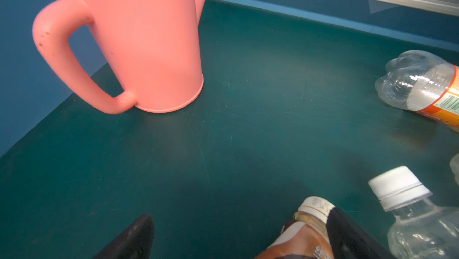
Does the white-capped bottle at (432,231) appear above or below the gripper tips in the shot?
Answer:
below
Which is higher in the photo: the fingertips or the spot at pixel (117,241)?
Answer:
the fingertips
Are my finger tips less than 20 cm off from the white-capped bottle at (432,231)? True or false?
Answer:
true
